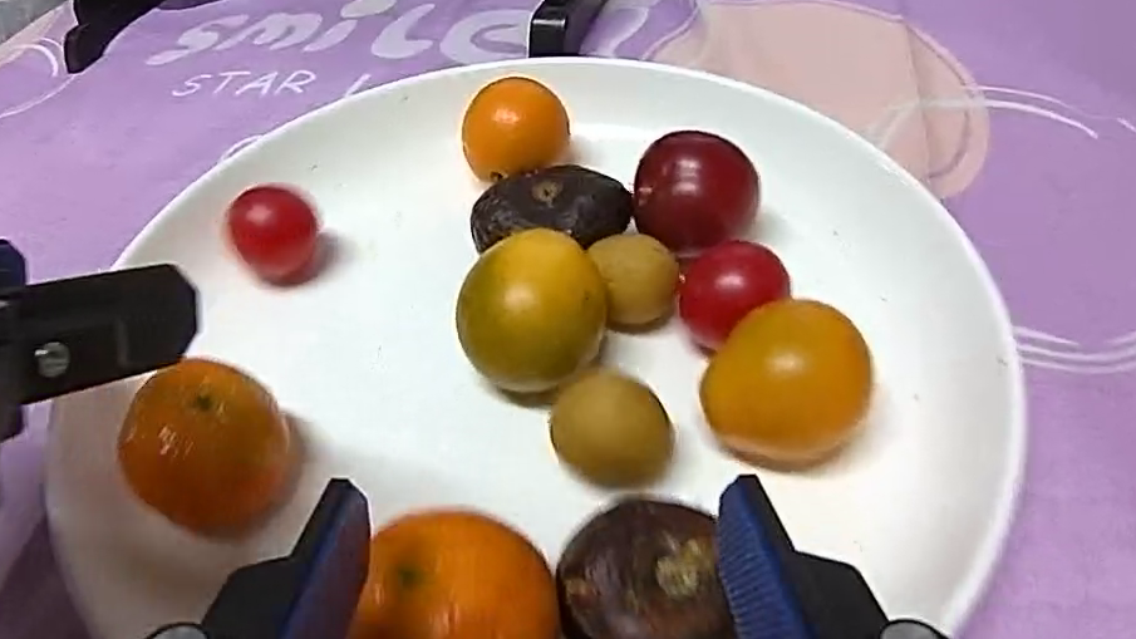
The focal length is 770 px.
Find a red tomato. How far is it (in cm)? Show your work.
Location: (729, 280)
Opposite edges: (682, 320), (773, 254)
Apparent span = √((773 - 682)² + (320 - 254)²) = 112 px
Physical span ≈ 3.0 cm
Distance = focal length · physical span / apparent span = 770 · 3.0 / 112 = 20.6 cm
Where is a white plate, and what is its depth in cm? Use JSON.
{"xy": [353, 348], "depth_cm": 22.5}
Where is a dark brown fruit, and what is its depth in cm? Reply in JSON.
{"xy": [645, 615], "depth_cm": 13.7}
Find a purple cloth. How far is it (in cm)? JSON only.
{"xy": [1134, 201], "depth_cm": 22.9}
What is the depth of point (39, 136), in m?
0.354
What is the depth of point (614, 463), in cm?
17.2
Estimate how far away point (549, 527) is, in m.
0.177
